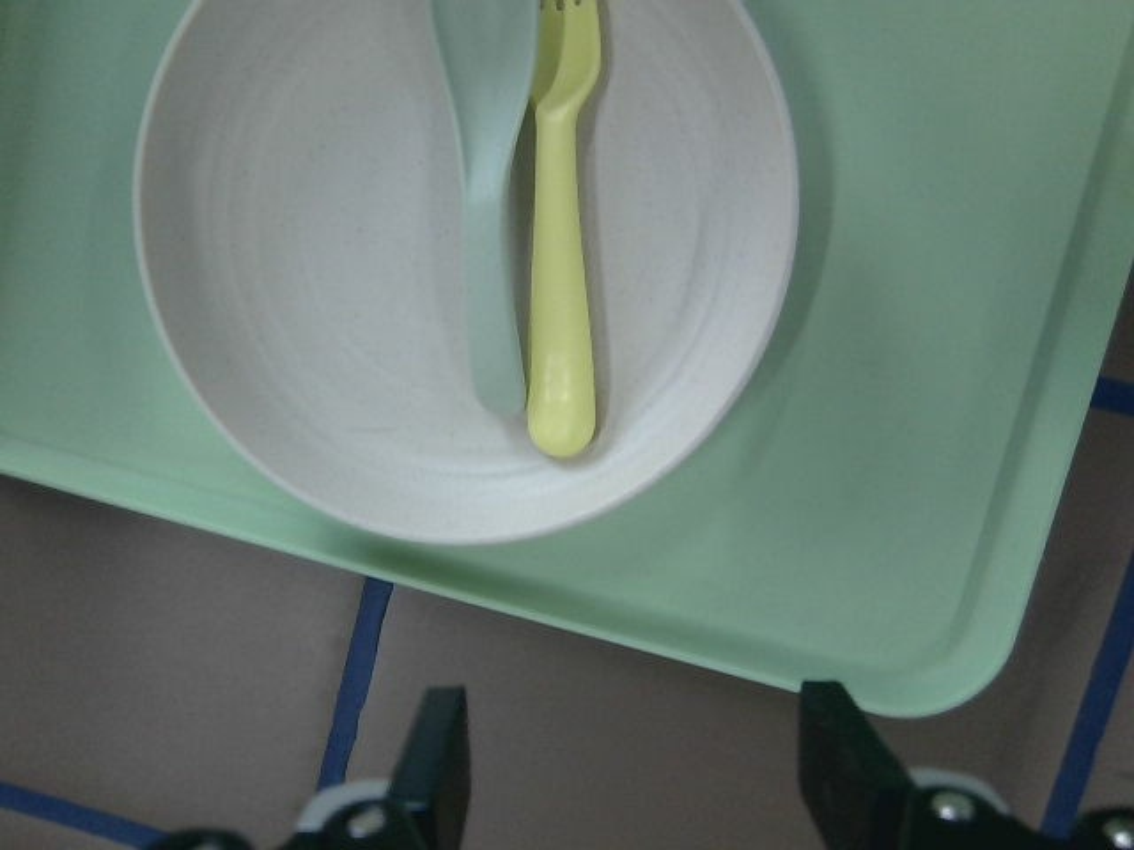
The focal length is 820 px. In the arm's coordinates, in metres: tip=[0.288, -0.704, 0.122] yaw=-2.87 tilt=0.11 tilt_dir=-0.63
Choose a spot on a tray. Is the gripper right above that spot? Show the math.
Tray: at (922, 445)
Where the gripper would land: (634, 592)
Offset right in the image: about 0.095 m
Offset up in the image: about 0.047 m
Image right, in the arm's axes = (cos(yaw), sin(yaw)) = (cos(-2.87), sin(-2.87)) = (-0.963, -0.268)
Image up, in the arm's axes = (-sin(yaw), cos(yaw)) = (0.268, -0.963)
Move = offset right * image right + offset up * image up = 0.095 * (-0.963, -0.268) + 0.047 * (0.268, -0.963) = (-0.079, -0.071) m
Target = tip + move = (0.288, -0.704) + (-0.079, -0.071) = (0.209, -0.775) m
Distance to move = sqrt((-0.079)^2 + (-0.071)^2) = 0.106 m
Lined up (within 0.02 m)? 0.106 >= 0.02, so no
